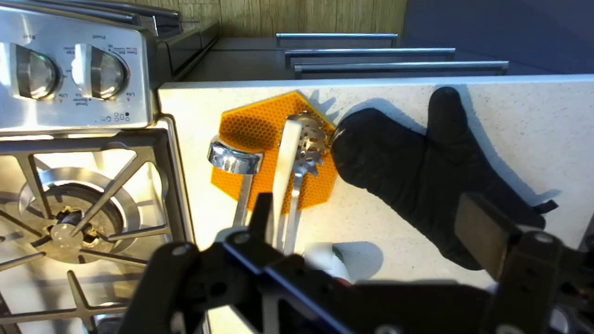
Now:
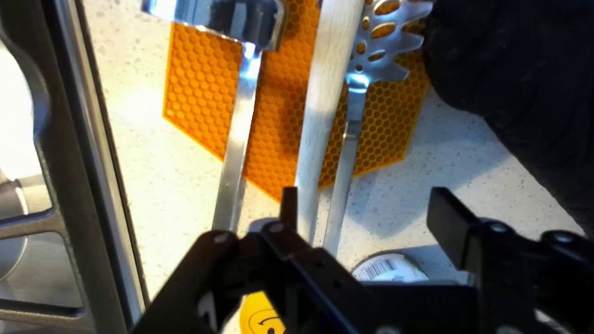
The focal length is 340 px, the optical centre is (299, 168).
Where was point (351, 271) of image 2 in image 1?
[303, 253]
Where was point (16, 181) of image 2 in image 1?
[138, 203]
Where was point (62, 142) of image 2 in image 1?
[171, 198]
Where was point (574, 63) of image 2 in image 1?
[400, 168]
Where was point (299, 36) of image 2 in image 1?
[273, 149]
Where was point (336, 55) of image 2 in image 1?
[285, 170]
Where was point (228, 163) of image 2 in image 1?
[239, 203]
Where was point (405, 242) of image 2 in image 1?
[332, 240]
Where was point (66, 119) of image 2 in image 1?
[172, 189]
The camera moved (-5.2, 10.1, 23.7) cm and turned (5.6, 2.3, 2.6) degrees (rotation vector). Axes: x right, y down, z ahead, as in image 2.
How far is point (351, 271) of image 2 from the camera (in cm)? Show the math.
Same point in image 1: (303, 253)
Lens distortion: small
Without the rotation = (303, 253) rotated by (-5.6, -2.3, -2.6) degrees = (294, 289)
Shift in x = 294 - 351 = -57 px
Pixels from centre = 294 - 299 = -5 px
Depth = (focal length × move right - pixels from centre × move ahead) / shift = (340 × (-5.2) - (-5) × 23.7) / (-57) = (-1768 - (-118.5)) / (-57) = -1649.5 / (-57) = 28.9 cm
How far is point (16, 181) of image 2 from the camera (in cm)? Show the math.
Same point in image 1: (138, 203)
Lens distortion: small
Without the rotation = (138, 203) rotated by (-5.6, -2.3, -2.6) degrees = (121, 246)
Shift in x = 121 - 16 = 105 px
Pixels from centre = 121 - 299 = -178 px
Depth = (focal length × move right - pixels from centre × move ahead) / shift = (340 × (-5.2) - (-178) × 23.7) / 105 = (-1768 - (-4218.6)) / 105 = 2450.6 / 105 = 23.3 cm
